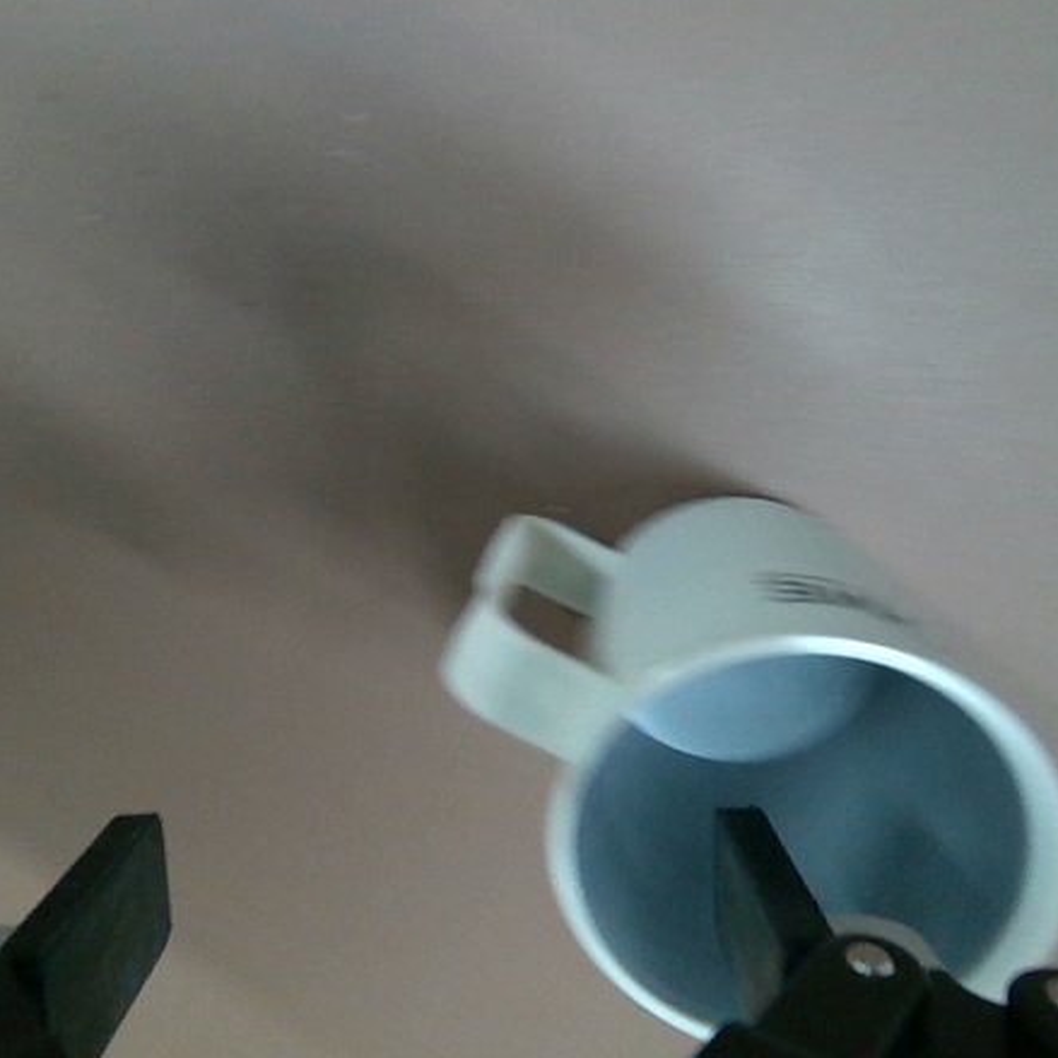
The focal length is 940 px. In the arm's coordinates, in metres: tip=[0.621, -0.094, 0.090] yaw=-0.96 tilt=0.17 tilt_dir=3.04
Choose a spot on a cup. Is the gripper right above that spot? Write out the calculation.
Cup: pixel (813, 625)
Spot straight below the gripper: (499, 621)
Gap right in the picture ≈ 0.061 m
Gap up in the picture ≈ 0.039 m
Picture right, in the arm's axes = (cos(yaw), sin(yaw)) = (cos(-0.96), sin(-0.96)) = (0.574, -0.819)
Picture up, in the arm's axes = (-sin(yaw), cos(yaw)) = (0.819, 0.574)
Move = gap right × picture right + gap up × picture up = 0.061 × (0.574, -0.819) + 0.039 × (0.819, 0.574) = (0.067, -0.028) m
Target = tip + move = (0.621, -0.094) + (0.067, -0.028) = (0.688, -0.122) m
Length of the move = √(0.067² + (-0.028)²) = 0.073 m
Lined up (within 0.02 m)? 0.073 ≥ 0.02, so no
